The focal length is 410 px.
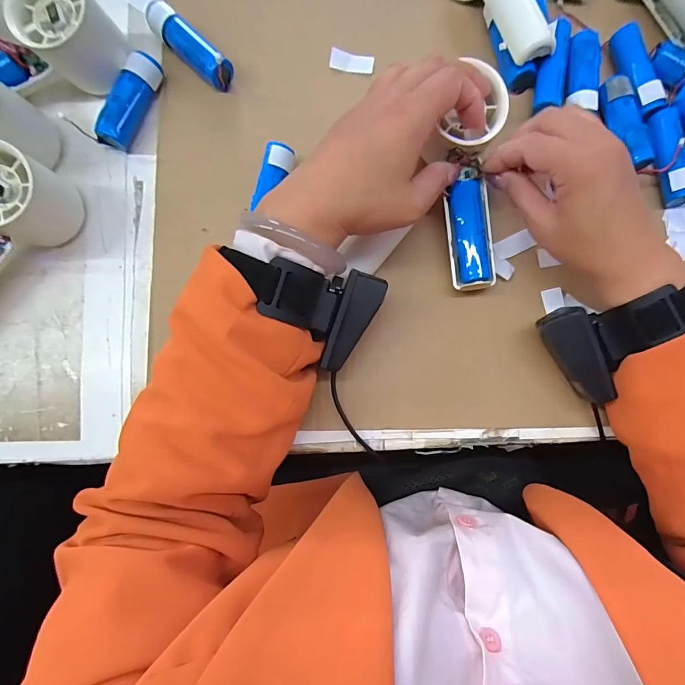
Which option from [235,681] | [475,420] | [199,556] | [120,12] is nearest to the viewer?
[235,681]

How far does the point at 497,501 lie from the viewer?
0.335m

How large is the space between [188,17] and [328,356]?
0.989ft

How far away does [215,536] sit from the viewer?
0.244 meters

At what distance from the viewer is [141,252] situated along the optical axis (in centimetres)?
34.6

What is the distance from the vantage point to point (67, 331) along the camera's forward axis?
341mm

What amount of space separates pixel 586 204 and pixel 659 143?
0.141 metres

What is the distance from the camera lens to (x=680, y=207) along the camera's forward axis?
306 millimetres

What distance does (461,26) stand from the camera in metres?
0.345

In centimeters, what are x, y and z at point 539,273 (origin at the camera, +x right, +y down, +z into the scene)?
(15.9, -5.4, 31.1)

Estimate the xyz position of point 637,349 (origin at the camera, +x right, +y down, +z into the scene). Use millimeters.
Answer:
(193, 5, 243)

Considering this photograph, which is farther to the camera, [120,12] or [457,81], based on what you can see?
[120,12]

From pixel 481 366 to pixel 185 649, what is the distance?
9.62 inches

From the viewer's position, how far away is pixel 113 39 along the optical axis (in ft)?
1.129

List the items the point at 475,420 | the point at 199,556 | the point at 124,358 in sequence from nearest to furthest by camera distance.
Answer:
the point at 199,556 < the point at 475,420 < the point at 124,358

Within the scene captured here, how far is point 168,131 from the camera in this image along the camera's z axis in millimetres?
357

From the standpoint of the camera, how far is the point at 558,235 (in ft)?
0.826

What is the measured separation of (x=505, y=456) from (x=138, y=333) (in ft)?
1.156

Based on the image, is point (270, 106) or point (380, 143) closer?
point (380, 143)

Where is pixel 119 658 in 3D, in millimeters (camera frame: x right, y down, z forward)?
(-94, 136, 179)

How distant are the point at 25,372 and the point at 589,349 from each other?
1.352ft

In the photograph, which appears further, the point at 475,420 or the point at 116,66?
the point at 116,66

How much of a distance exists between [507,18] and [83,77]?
0.323 m
